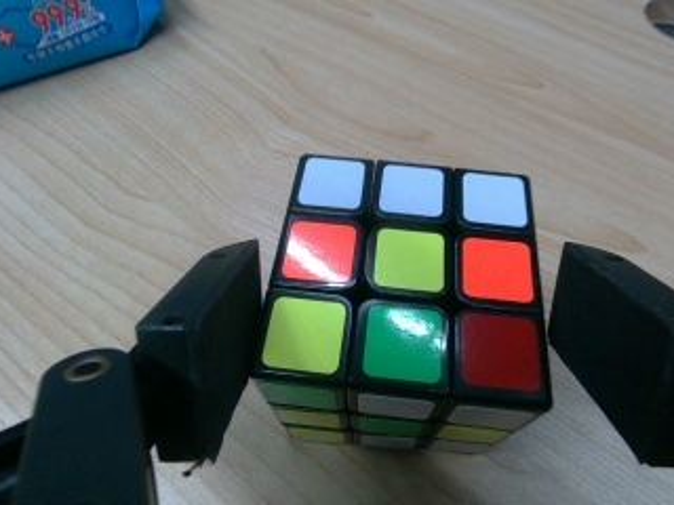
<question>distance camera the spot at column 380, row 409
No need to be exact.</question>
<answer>approx. 8cm</answer>
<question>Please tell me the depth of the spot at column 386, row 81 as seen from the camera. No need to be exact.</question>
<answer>approx. 21cm</answer>
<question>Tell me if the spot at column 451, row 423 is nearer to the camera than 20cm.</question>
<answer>yes</answer>
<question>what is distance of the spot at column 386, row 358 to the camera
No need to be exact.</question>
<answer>approx. 8cm</answer>
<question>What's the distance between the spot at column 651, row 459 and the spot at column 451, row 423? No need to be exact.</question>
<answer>approx. 3cm</answer>
